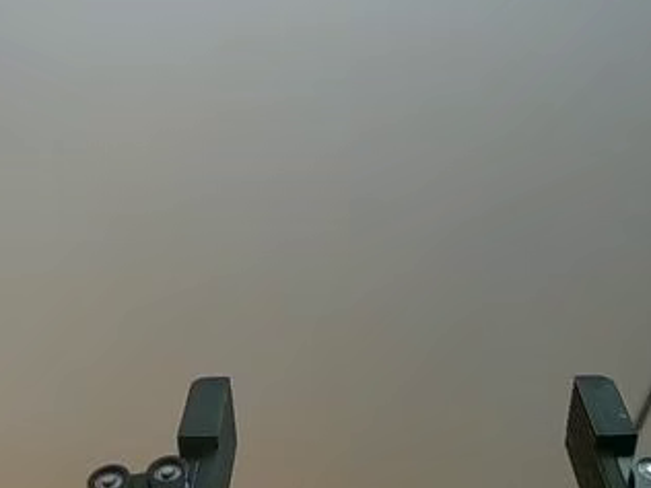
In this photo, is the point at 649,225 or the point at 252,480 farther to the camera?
the point at 252,480

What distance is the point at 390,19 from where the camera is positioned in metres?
0.468

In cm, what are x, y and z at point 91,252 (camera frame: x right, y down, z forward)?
(-15.1, 0.5, 53.2)

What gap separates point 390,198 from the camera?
48.0 centimetres

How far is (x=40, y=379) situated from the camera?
1.812 ft

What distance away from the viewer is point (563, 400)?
0.470 metres

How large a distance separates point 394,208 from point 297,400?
0.136 m

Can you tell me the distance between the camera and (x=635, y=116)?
0.441 metres

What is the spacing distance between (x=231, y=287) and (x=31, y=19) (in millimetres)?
215

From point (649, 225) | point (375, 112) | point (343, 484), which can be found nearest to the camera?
point (649, 225)

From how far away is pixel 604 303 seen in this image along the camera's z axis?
45.8cm

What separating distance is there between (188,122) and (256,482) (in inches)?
9.19

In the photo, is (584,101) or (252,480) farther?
(252,480)

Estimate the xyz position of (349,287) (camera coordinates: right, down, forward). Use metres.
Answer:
(0.015, 0.026, 0.493)

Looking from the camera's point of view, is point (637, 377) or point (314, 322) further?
point (314, 322)

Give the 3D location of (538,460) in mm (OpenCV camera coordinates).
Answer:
(127, 129, 478)

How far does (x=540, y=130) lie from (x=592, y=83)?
3.8 cm

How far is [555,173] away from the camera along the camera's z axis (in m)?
0.456

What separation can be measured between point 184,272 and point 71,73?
14.7 cm

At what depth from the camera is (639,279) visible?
452 mm

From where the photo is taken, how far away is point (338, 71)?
47.8cm

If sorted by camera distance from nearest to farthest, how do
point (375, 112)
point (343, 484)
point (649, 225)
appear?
point (649, 225) < point (375, 112) < point (343, 484)

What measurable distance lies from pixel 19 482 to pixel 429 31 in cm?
40.8
